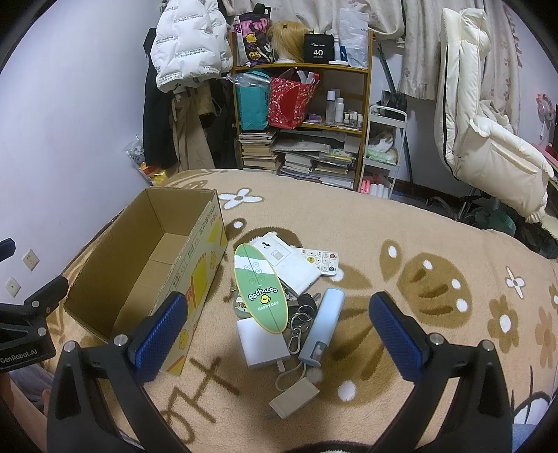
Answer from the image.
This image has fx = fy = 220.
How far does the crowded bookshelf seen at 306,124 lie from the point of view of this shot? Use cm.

Around 98.7 cm.

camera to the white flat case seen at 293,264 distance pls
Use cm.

It's 30.8 cm away.

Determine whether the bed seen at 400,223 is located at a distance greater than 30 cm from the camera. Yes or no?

yes

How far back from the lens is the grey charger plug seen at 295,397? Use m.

Looks like 0.168 m.

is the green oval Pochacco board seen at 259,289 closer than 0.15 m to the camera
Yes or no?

no

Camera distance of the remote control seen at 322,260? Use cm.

Around 32.5 cm.

